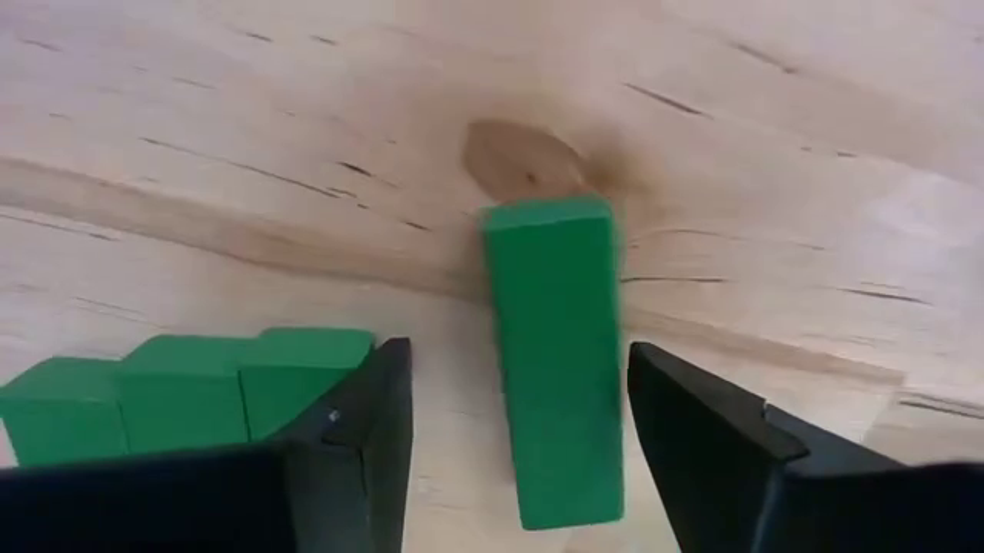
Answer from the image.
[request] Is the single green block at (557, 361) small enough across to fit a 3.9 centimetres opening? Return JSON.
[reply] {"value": true}
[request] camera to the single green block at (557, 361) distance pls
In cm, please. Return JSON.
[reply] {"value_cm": 10.0}
